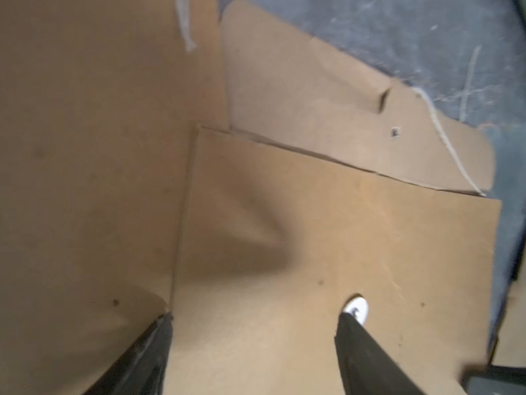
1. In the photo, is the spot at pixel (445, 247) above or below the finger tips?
above
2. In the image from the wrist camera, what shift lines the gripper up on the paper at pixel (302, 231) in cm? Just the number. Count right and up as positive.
2.6, 2.1
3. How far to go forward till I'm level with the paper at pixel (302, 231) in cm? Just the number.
3.6
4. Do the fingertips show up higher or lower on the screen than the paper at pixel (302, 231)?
lower
